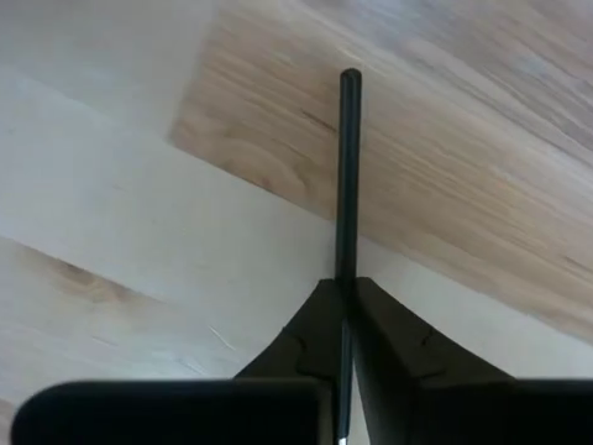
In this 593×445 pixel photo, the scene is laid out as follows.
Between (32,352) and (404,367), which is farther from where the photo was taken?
(32,352)

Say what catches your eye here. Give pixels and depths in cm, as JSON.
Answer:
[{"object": "thin dark paintbrush", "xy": [346, 173], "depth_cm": 10.3}]

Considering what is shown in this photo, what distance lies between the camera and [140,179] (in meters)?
0.103

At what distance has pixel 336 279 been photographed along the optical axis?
0.373ft

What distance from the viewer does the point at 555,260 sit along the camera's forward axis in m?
0.117

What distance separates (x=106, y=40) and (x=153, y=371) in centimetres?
9.4

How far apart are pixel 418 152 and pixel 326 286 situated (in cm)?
4.2

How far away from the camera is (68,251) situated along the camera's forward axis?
0.358 feet

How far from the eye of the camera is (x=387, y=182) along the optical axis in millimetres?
106

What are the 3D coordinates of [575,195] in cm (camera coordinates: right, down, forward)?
(7.9, -0.8, 10.9)

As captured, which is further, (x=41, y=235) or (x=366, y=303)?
(x=41, y=235)

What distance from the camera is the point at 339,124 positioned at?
9.9cm

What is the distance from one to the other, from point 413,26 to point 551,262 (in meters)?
0.080

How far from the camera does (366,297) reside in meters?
0.090

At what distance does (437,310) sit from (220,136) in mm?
82

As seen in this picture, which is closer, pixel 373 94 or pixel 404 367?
pixel 404 367

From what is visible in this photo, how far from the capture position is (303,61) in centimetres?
9.3

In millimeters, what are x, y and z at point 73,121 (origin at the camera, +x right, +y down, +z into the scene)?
(-53, -24, 97)
